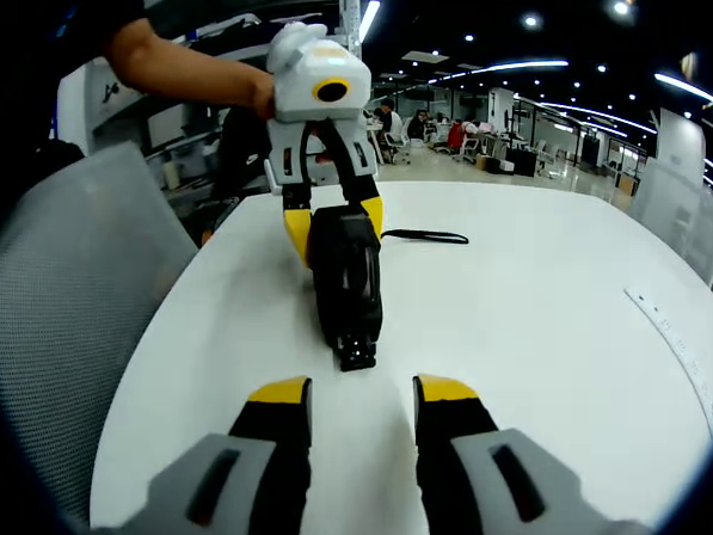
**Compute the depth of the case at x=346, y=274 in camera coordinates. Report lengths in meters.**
Approx. 0.155m

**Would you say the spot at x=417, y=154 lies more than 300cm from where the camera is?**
Yes

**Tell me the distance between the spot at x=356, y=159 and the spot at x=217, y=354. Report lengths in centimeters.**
Approx. 19.8cm

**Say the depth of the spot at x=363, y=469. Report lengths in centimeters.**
Approx. 10.2cm

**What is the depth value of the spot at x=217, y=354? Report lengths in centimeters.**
Approx. 17.0cm

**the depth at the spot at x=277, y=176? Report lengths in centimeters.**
Approx. 18.6cm

